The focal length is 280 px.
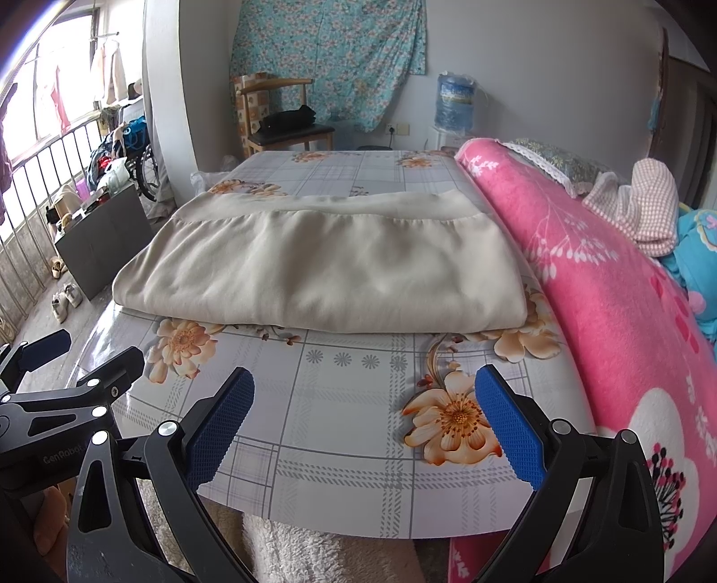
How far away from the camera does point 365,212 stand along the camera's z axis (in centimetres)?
33.8

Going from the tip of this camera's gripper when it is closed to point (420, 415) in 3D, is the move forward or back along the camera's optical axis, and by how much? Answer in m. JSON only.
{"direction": "forward", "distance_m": 0.069}

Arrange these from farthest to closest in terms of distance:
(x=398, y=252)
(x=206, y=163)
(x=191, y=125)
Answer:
(x=206, y=163) > (x=191, y=125) > (x=398, y=252)

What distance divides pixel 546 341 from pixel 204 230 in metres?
0.428

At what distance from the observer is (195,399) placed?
7.79 inches

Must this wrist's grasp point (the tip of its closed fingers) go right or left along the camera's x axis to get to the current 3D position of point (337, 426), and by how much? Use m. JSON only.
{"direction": "left", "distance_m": 0.023}

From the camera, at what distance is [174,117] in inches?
42.31

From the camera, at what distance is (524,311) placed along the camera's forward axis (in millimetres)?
227

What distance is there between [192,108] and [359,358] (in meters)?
1.766

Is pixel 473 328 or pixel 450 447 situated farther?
pixel 473 328

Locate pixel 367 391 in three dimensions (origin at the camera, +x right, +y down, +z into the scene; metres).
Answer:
(0.001, 0.078, 0.214)

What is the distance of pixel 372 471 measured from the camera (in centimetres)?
16.7

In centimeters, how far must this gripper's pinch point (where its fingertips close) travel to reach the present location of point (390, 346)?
11.9

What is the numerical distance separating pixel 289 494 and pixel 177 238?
1.185ft

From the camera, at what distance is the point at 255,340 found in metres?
0.247

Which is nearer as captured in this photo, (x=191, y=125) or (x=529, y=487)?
(x=529, y=487)

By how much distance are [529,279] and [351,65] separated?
6.083ft

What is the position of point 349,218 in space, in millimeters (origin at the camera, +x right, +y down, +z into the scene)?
(-20, -91, 320)

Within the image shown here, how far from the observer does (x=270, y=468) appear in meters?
0.164

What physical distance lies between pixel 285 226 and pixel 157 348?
0.202 m

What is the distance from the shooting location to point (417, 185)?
49.9 centimetres

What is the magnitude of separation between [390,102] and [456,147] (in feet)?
1.789

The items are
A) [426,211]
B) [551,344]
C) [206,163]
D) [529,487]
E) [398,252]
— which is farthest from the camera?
[206,163]

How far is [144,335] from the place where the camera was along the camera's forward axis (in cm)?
24.1

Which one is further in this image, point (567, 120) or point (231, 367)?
point (567, 120)

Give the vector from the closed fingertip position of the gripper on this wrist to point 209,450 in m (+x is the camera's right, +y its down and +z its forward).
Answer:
(-0.048, 0.010, -0.066)

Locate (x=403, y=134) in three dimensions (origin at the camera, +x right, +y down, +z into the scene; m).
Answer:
(0.264, -1.130, 1.698)
